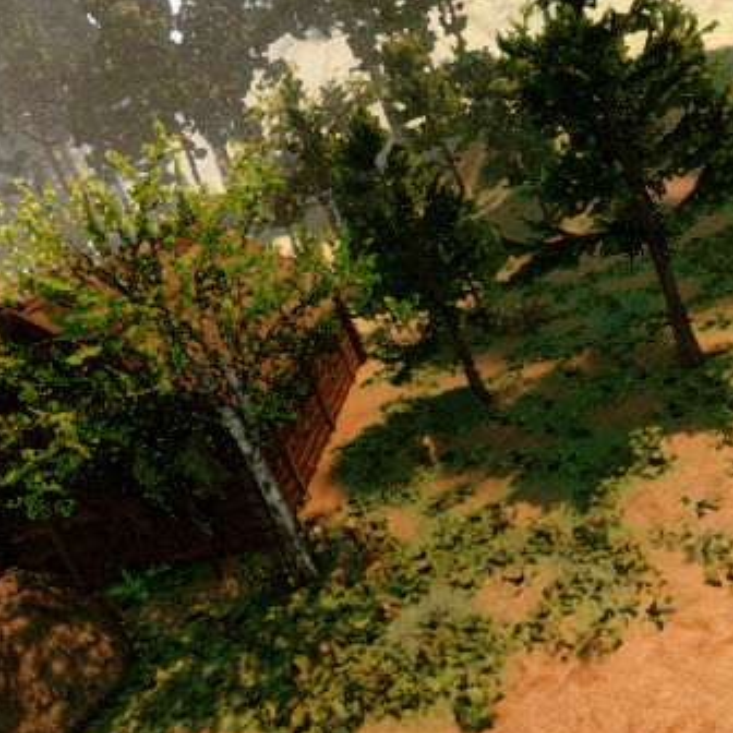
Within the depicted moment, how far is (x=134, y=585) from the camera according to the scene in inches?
731

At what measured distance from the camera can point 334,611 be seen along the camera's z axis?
15.3 m

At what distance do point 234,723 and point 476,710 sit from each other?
192 inches

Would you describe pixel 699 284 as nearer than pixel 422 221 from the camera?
No

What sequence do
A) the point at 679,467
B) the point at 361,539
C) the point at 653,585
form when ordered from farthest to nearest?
the point at 361,539 → the point at 679,467 → the point at 653,585

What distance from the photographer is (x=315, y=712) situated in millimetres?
13023

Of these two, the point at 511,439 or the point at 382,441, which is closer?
the point at 511,439

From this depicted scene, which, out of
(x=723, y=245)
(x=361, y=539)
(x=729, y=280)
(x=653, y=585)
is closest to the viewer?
(x=653, y=585)

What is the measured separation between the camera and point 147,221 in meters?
12.5

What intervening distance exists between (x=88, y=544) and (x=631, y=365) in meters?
15.2

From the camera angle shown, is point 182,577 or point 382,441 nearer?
point 182,577

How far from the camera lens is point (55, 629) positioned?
606 inches

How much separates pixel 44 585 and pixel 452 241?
16784mm

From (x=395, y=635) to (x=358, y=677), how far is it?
125 centimetres

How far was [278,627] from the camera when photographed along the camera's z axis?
1554 cm

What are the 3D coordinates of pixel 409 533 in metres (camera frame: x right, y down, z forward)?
(1.05, 3.82, 16.71)

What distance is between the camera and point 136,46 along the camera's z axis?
69.9m

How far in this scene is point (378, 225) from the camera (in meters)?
18.4

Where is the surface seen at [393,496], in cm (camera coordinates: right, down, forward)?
(76, 327, 1841)

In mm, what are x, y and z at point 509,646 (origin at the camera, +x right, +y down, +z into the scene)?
(2532, 4819, 12522)

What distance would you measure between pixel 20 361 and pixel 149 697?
7395 millimetres

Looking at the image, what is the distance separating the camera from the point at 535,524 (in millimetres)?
14935

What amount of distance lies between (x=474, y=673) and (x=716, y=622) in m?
4.02
